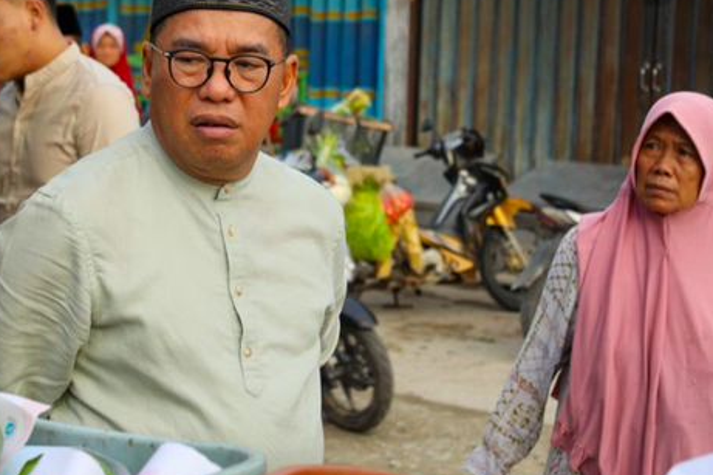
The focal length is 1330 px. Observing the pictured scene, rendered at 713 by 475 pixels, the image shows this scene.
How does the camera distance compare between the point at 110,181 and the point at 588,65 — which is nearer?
the point at 110,181

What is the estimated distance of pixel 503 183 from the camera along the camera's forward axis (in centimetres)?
921

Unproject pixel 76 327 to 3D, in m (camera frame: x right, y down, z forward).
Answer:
(-0.47, 0.15, 2.23)

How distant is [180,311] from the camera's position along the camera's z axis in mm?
2251

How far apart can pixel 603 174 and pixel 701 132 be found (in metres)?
6.51

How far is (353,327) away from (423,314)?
3.18 metres

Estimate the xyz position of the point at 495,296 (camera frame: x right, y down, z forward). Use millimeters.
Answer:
(973, 412, 9353)

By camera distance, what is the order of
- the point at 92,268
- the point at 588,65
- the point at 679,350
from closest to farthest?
the point at 92,268
the point at 679,350
the point at 588,65

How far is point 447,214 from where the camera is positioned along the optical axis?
9.22m

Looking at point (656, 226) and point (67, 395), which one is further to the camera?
point (656, 226)

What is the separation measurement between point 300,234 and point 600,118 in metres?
8.16

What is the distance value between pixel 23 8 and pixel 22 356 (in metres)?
2.32

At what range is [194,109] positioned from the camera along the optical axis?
226cm

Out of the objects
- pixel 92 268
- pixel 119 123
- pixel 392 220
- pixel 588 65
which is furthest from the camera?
pixel 588 65

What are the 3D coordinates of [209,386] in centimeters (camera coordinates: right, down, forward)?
(-25, 25, 225)

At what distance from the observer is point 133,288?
2231 millimetres

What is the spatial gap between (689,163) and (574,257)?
0.39 meters

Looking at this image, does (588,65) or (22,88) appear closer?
(22,88)

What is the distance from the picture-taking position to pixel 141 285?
2.24 m

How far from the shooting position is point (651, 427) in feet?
11.2

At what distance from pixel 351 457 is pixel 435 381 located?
151 cm

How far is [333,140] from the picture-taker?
8.19 meters

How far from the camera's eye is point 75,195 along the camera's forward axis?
2245mm
